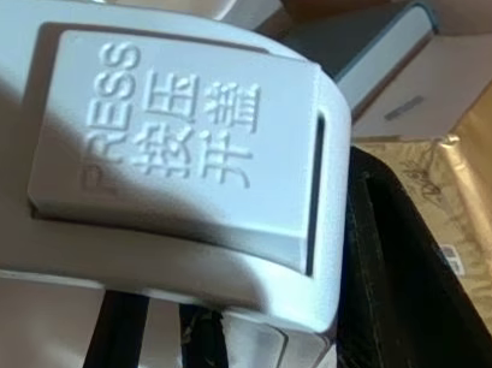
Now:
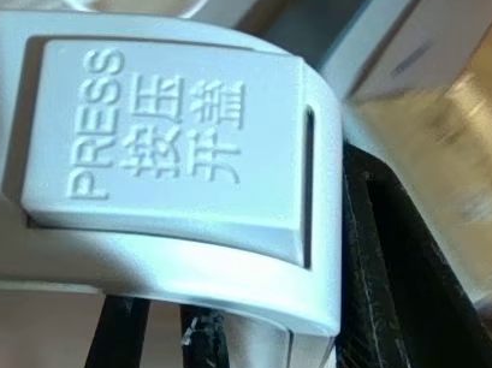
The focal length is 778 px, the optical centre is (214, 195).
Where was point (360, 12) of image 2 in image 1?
[360, 54]
